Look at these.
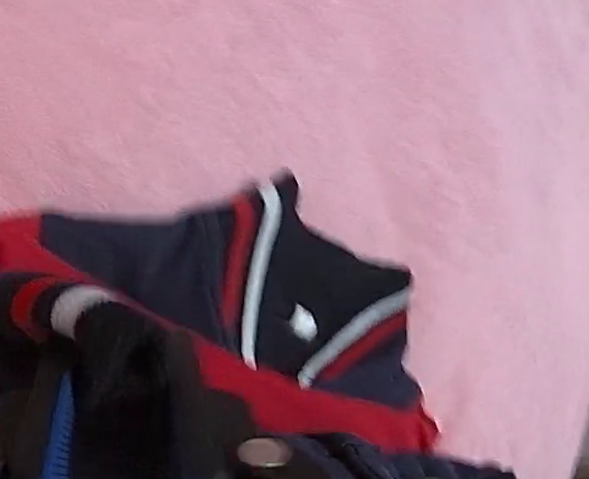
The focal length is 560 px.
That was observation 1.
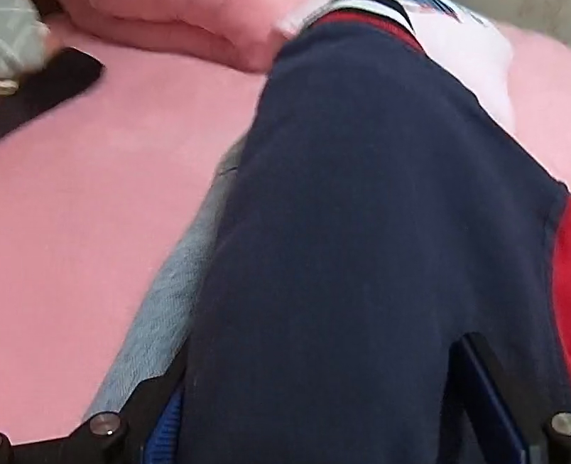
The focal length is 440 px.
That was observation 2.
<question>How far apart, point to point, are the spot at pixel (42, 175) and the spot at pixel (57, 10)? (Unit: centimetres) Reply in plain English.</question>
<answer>Going straight from the spot at pixel (42, 175) to the spot at pixel (57, 10) covers 71.7 cm.</answer>
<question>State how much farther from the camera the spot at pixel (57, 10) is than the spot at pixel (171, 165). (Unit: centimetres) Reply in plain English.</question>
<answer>Compared with the spot at pixel (171, 165), the spot at pixel (57, 10) is farther from the lens by 39.7 cm.</answer>
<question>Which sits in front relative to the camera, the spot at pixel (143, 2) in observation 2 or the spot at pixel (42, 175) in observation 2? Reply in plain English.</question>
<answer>Of the spot at pixel (143, 2) in observation 2 and the spot at pixel (42, 175) in observation 2, the lower depth value goes to the spot at pixel (42, 175) in observation 2.</answer>
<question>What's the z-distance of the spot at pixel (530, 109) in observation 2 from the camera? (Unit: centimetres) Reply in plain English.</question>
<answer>Along the camera's viewing axis, the spot at pixel (530, 109) in observation 2 is 74.0 cm out.</answer>
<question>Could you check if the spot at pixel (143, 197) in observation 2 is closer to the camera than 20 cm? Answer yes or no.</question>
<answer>No</answer>
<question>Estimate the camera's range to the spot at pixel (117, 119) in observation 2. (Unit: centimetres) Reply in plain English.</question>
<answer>The depth at the spot at pixel (117, 119) in observation 2 is 58.2 cm.</answer>
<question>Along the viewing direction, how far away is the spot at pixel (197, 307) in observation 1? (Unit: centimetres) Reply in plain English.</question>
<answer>The distance between the lens and the spot at pixel (197, 307) in observation 1 is 23.3 cm.</answer>
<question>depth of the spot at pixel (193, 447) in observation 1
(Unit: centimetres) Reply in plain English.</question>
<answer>Measured from the camera, the spot at pixel (193, 447) in observation 1 is 8.1 cm away.</answer>
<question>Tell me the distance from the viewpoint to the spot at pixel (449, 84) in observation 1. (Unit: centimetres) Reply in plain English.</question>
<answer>Measured from the camera, the spot at pixel (449, 84) in observation 1 is 46.1 cm away.</answer>
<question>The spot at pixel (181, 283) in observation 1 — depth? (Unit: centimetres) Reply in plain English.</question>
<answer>The photo places the spot at pixel (181, 283) in observation 1 at a depth of 23.0 cm.</answer>
